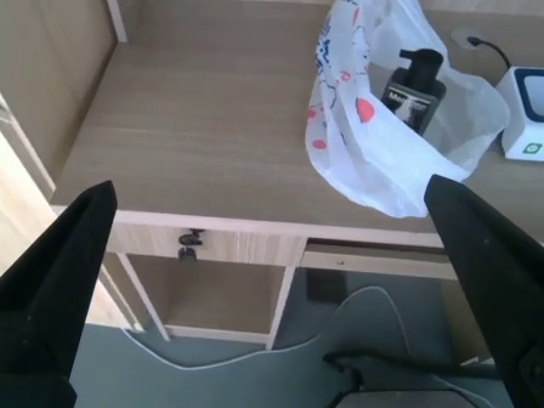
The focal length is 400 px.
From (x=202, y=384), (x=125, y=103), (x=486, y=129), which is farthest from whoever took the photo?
(x=202, y=384)

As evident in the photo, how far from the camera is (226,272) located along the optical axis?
1046mm

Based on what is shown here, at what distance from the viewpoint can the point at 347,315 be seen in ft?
3.702

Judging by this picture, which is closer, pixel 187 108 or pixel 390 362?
pixel 187 108

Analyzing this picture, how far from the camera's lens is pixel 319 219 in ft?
1.542

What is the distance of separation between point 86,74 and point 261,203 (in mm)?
323

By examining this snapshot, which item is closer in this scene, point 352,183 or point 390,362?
point 352,183

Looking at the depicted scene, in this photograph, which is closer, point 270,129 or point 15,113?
point 15,113

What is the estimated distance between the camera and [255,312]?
1002 millimetres

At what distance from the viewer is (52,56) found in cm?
47.1

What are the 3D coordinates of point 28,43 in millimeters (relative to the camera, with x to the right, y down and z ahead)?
(-269, -178, 422)

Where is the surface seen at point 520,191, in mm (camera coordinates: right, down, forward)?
(298, -15, 524)

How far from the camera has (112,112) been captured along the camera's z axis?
1.777 feet

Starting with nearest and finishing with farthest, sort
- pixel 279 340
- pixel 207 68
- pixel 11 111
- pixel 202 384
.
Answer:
pixel 11 111
pixel 207 68
pixel 202 384
pixel 279 340

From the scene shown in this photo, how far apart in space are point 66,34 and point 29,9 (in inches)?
2.96

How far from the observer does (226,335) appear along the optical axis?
3.284 ft

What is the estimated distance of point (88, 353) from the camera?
39.52 inches

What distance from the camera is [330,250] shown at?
556 millimetres

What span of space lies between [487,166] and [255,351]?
735mm

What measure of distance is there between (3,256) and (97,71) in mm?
381

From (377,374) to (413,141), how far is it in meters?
0.799

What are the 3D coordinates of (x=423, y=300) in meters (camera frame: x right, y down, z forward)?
(0.415, 0.270, 1.176)

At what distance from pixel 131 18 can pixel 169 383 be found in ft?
2.700
